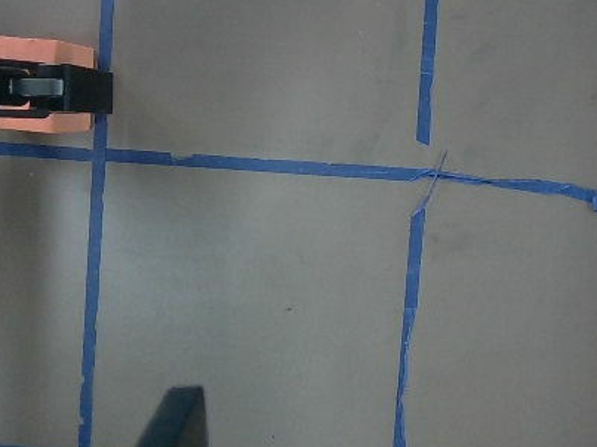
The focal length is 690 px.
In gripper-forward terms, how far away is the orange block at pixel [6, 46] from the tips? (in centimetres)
31

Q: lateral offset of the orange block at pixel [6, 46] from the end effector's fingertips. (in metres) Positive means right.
-0.25

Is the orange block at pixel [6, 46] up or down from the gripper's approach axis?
up

